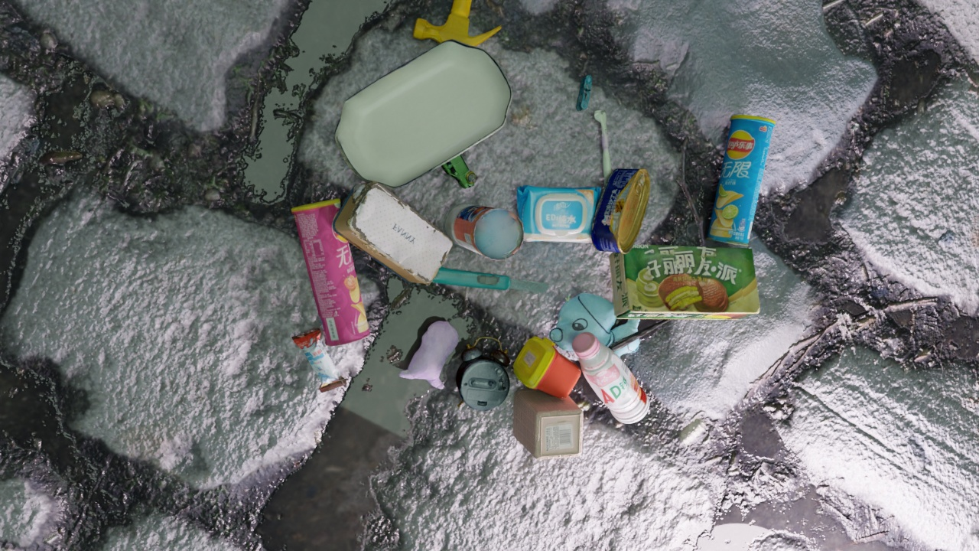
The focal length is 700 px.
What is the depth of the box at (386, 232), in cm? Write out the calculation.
Opposite edges: (346, 200), (442, 263)
Physical span across the view ≈ 16.9 cm
Span in the image = √((442 - 346)² + (263 - 200)²) = 115 px
Depth = focal length × physical span / span in the image = 700 × 16.9 / 115 = 102.9 cm
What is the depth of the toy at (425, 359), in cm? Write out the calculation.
Opposite edges: (441, 320), (422, 380)
Physical span across the view ≈ 10.0 cm
Span in the image = √((441 - 422)² + (380 - 320)²) = 63 px
Depth = focal length × physical span / span in the image = 700 × 10.0 / 63 = 111.1 cm
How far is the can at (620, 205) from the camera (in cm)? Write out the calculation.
Opposite edges: (631, 168), (610, 252)
Physical span across the view ≈ 13.7 cm
Span in the image = √((631 - 610)² + (252 - 168)²) = 87 px
Depth = focal length × physical span / span in the image = 700 × 13.7 / 87 = 110.2 cm
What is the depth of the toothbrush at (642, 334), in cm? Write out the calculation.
Opposite edges: (613, 350), (659, 319)
Physical span across the view ≈ 9.2 cm
Span in the image = √((659 - 613)² + (350 - 319)²) = 55 px
Depth = focal length × physical span / span in the image = 700 × 9.2 / 55 = 117.1 cm
